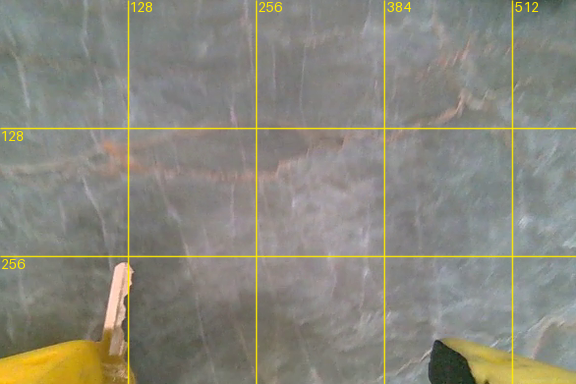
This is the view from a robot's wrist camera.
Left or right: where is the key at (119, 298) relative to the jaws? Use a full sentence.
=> Aligning the TCP with the key at (119, 298) requires a shift to the left.
